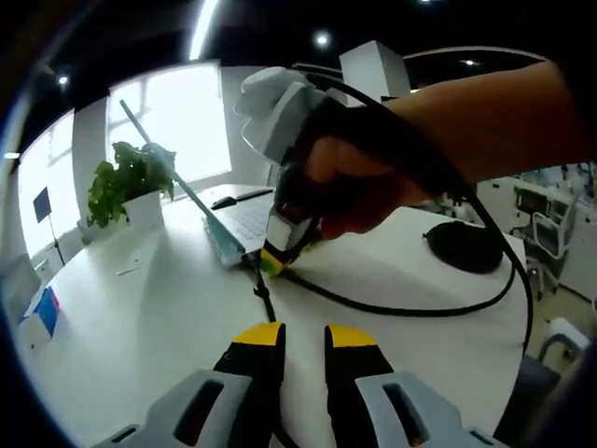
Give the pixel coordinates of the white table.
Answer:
(139,316)

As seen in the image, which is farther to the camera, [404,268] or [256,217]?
[256,217]

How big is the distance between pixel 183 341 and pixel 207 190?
1822 mm

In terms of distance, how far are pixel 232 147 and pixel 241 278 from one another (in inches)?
104.95

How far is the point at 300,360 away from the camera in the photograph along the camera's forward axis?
0.379 ft

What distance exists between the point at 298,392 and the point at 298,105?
0.179 metres

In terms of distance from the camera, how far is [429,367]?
8.8 cm

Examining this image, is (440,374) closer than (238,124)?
Yes

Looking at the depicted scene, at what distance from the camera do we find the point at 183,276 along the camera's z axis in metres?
0.239

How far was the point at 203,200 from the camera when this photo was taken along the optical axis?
102.7 cm

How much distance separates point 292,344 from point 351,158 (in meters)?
0.132

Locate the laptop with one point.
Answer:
[229, 229]

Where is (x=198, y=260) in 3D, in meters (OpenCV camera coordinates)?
(-0.168, 0.040, 0.282)

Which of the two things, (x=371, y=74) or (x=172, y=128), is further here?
(x=172, y=128)

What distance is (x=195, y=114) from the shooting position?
1973 mm

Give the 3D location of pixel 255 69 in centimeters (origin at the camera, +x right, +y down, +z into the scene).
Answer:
(-72.8, -248.5, 211.2)

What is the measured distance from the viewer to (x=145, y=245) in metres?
0.404

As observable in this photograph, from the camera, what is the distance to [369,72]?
1699 mm

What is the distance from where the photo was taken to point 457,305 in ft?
0.422
